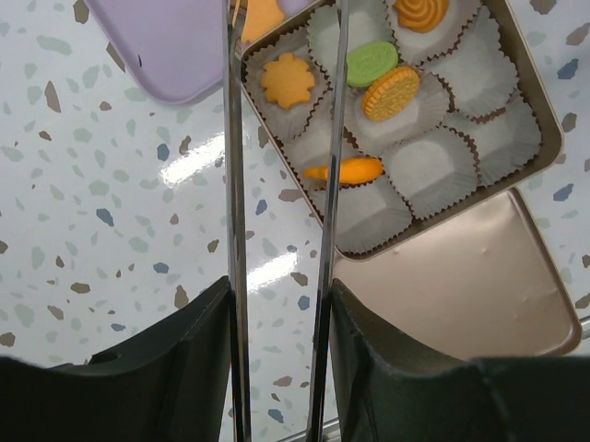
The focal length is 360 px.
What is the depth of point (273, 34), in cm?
25.8
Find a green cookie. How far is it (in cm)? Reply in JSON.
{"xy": [373, 59], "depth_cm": 27.5}
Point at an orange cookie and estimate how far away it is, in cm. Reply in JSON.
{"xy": [392, 92], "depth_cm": 27.1}
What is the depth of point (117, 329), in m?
0.38
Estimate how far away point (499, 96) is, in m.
0.28
